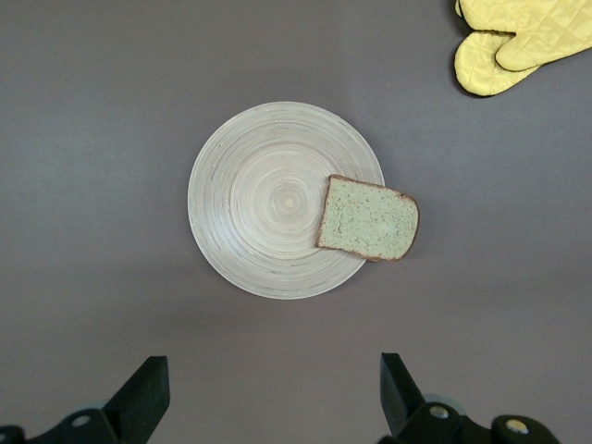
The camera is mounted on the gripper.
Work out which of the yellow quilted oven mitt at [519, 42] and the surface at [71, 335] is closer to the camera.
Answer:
The yellow quilted oven mitt at [519, 42].
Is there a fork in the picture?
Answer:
No, there is no fork in view.
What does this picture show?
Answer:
A slice of bread rests partly over the edge of a round, pale plate on a grey surface, with yellow quilted oven mitts in the top right corner and dark gripper fingers at the bottom.
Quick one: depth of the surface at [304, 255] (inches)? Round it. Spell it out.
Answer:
Twenty-three inches.
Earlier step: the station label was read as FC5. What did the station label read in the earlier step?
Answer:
FC5
